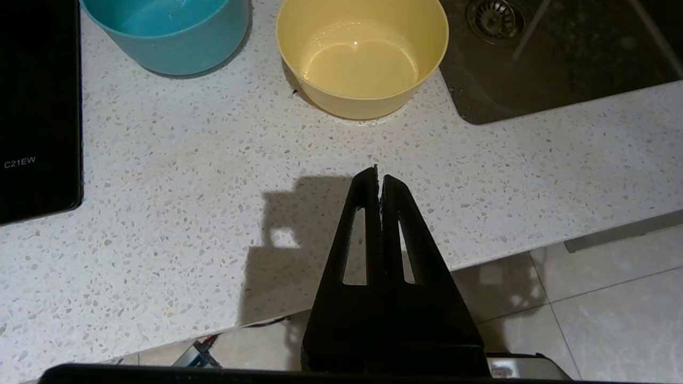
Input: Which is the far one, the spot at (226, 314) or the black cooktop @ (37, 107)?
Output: the black cooktop @ (37, 107)
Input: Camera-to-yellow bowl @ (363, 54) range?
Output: 320 millimetres
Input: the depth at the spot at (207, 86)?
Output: 313 millimetres
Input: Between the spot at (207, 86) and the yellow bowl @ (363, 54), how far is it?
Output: 145 millimetres
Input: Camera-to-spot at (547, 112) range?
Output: 309 millimetres
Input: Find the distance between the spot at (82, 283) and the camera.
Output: 256 millimetres
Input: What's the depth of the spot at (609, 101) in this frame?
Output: 313 millimetres
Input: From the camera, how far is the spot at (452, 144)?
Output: 298 millimetres
